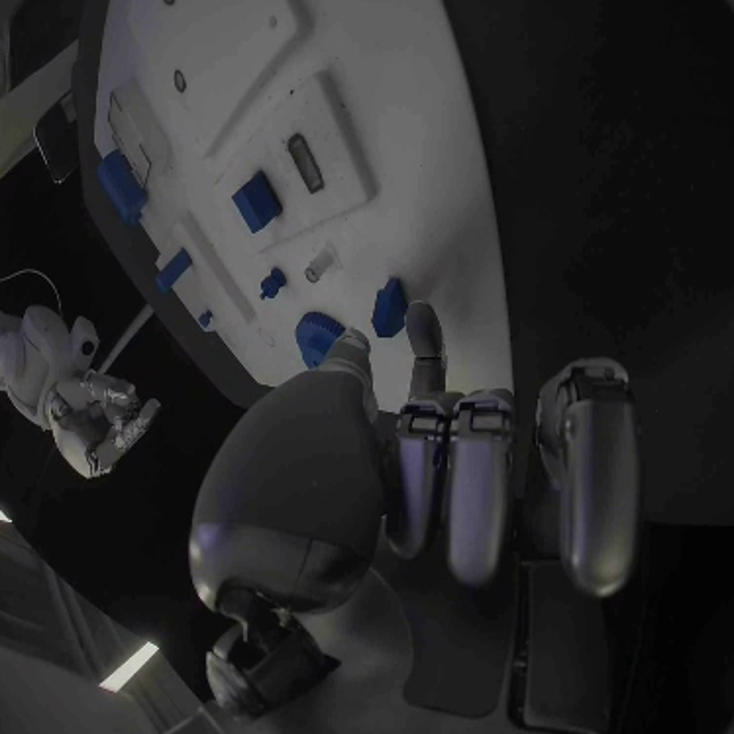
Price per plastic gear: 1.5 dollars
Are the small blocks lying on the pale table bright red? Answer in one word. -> No
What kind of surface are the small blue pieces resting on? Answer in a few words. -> A pale tabletop
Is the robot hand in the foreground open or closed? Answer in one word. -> Open
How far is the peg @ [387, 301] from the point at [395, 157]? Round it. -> It comes to 6 cm.
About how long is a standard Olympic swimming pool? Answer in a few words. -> 50 metres
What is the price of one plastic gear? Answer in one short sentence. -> One plastic gear costs 1.5 dollars.
